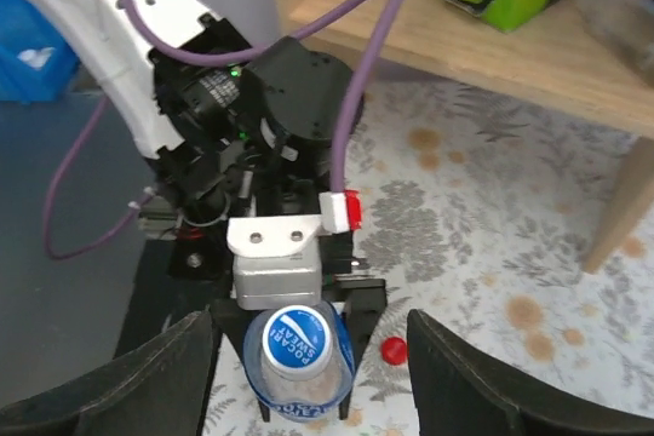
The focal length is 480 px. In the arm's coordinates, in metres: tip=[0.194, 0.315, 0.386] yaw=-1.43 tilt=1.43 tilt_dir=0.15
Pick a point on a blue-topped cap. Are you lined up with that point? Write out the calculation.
Blue-topped cap: at (297, 333)
Where the gripper would land if lowered vertically: (320, 378)
Offset right in the picture ≈ -0.008 m
Offset up in the picture ≈ 0.015 m
Picture right, in the arm's axes = (cos(yaw), sin(yaw)) = (cos(-1.43), sin(-1.43)) = (0.140, -0.990)
Picture up, in the arm's axes = (-sin(yaw), cos(yaw)) = (0.990, 0.140)
Move = offset right × picture right + offset up × picture up = -0.008 × (0.140, -0.990) + 0.015 × (0.990, 0.140) = (0.014, 0.010) m
Target = tip + move = (0.194, 0.315) + (0.014, 0.010) = (0.208, 0.325) m
Length of the move = √(0.014² + 0.010²) = 0.017 m
Lined up (within 0.02 m)? 0.017 < 0.02, so yes
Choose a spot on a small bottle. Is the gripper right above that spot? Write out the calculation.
Small bottle: at (640, 30)
Where the gripper would land if lowered vertically: (320, 378)
Offset right in the picture ≈ 0.258 m
Offset up in the picture ≈ 0.298 m
Picture right, in the arm's axes = (cos(yaw), sin(yaw)) = (cos(-1.43), sin(-1.43)) = (0.140, -0.990)
Picture up, in the arm's axes = (-sin(yaw), cos(yaw)) = (0.990, 0.140)
Move = offset right × picture right + offset up × picture up = 0.258 × (0.140, -0.990) + 0.298 × (0.990, 0.140) = (0.331, -0.214) m
Target = tip + move = (0.194, 0.315) + (0.331, -0.214) = (0.525, 0.101) m
Length of the move = √(0.331² + (-0.214)²) = 0.394 m
Lined up (within 0.02 m)? 0.394 ≥ 0.02, so no
